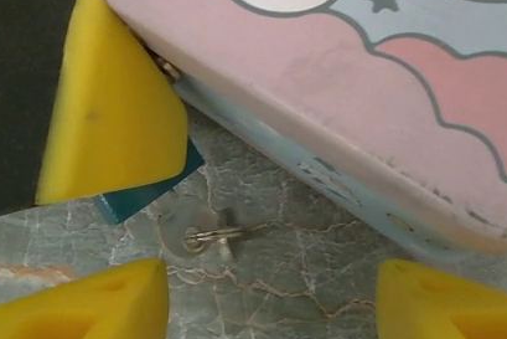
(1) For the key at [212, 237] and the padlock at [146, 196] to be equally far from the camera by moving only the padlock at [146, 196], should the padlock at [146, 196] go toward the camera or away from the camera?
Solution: away from the camera
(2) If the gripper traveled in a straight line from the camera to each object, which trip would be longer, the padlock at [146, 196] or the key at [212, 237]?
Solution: the key
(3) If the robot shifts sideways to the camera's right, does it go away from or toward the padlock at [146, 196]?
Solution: away from
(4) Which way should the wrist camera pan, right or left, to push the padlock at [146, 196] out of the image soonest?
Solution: right
